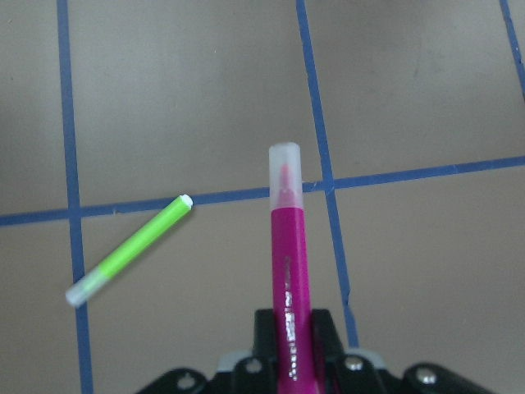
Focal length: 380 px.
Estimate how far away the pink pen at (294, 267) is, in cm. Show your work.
Real size ≈ 1.5 cm
Opposite edges: (272, 269), (307, 267)
Apparent size = √((307 − 272)² + (269 − 267)²) = 35 px
Distance = focal length × real size ÷ apparent size = 380 × 1.5 ÷ 35 = 16.3 cm
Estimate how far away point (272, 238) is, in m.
0.169
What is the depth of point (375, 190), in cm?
38.1
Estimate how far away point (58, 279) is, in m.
0.336
